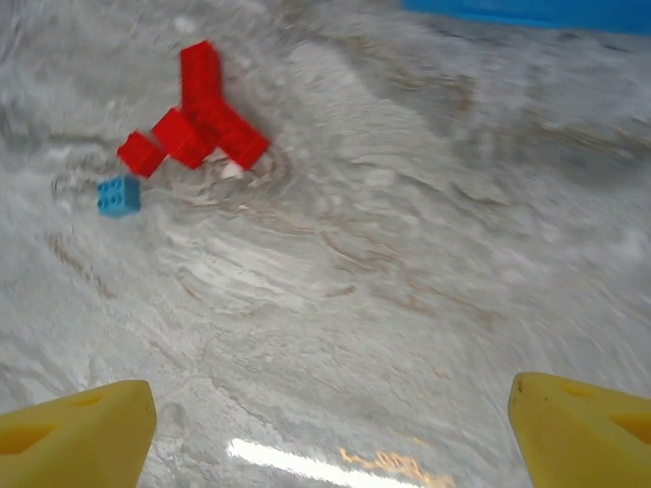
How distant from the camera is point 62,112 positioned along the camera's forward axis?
1.448 ft

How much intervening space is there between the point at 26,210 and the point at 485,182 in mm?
467

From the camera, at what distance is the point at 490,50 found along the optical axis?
0.974ft

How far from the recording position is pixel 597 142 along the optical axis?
0.26 metres

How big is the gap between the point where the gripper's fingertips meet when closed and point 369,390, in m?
0.20

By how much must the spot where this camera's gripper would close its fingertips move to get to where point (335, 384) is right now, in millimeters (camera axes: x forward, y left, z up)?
(197, -5, -67)

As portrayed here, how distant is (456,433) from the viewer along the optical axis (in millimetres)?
259

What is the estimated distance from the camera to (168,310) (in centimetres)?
34.9

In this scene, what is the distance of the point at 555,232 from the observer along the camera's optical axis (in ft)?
0.86

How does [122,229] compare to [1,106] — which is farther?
[1,106]

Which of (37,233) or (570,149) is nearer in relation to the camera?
(570,149)

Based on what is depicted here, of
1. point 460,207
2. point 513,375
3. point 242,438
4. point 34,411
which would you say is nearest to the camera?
point 34,411

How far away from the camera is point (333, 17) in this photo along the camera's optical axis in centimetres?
34.8

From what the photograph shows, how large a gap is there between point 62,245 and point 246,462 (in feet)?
0.94

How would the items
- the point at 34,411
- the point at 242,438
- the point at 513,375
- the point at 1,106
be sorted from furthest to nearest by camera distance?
the point at 1,106 > the point at 242,438 > the point at 513,375 > the point at 34,411

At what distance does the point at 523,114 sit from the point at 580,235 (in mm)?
94

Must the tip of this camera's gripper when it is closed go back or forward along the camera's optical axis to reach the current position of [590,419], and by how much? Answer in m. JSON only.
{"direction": "back", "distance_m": 0.026}

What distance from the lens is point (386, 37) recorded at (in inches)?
12.89

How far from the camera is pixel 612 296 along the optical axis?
0.24 meters

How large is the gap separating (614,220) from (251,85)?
0.31 metres

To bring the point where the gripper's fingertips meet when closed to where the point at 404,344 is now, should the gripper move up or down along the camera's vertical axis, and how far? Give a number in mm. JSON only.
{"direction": "down", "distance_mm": 35}

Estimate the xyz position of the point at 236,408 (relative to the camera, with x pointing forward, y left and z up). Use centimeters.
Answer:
(31.2, 7.1, -12.9)

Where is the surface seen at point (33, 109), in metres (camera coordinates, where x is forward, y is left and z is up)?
(0.460, 0.344, 0.158)

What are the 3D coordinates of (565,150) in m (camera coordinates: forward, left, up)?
(0.268, -0.162, 0.064)

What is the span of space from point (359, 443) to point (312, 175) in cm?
20.6

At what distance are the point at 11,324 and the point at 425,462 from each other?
424 millimetres

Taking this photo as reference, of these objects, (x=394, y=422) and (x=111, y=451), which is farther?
(x=394, y=422)
